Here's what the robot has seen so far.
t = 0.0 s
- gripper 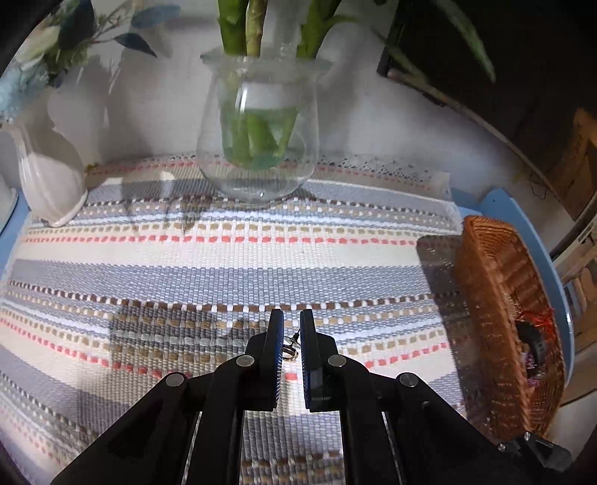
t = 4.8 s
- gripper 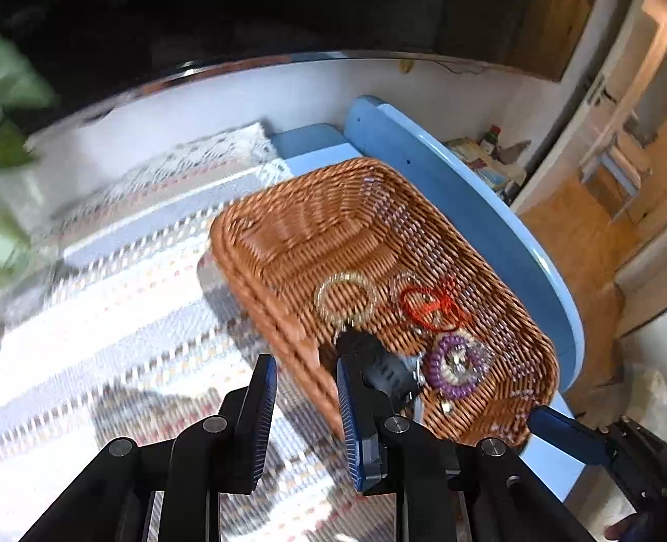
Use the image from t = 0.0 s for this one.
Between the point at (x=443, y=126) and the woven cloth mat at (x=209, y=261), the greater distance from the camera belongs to the point at (x=443, y=126).
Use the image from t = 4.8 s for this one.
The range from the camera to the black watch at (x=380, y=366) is 17 centimetres.
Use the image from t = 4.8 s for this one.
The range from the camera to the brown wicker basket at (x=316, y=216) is 29 centimetres.
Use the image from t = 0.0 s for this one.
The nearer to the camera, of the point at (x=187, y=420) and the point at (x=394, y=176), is the point at (x=187, y=420).
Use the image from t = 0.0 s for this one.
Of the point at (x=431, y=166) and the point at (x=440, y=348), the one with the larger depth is the point at (x=431, y=166).
